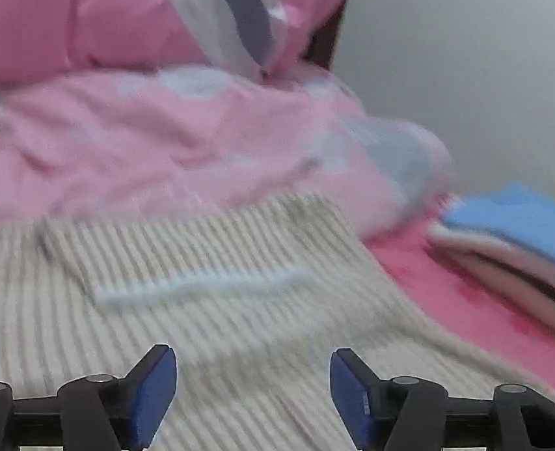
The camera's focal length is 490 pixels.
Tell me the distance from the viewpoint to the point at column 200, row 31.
About 634 millimetres.
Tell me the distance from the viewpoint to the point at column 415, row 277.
About 592 millimetres.
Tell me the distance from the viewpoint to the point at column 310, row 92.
About 832 millimetres.
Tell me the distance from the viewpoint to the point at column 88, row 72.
About 602 millimetres.
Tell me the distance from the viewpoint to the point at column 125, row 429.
About 90 millimetres.
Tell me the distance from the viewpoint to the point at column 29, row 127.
About 551 millimetres.
